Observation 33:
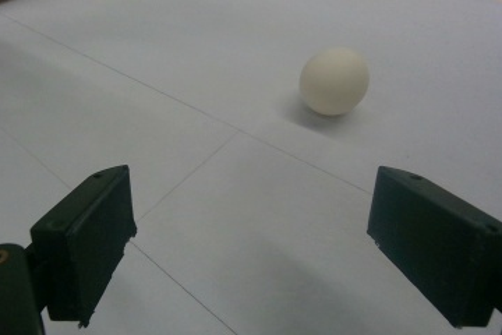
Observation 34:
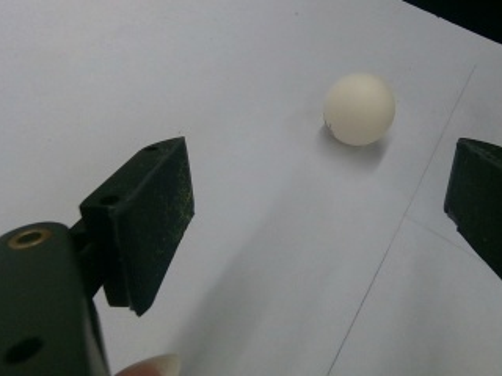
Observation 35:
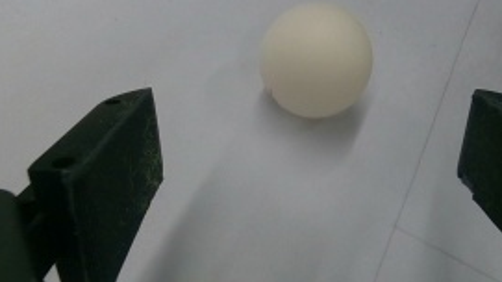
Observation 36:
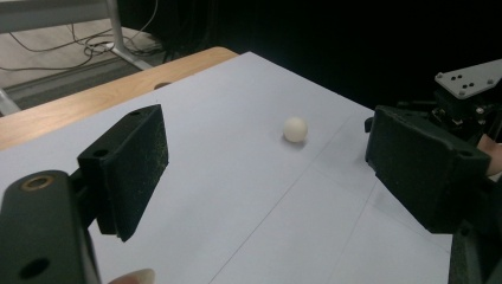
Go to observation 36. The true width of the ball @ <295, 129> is 0.037 m.
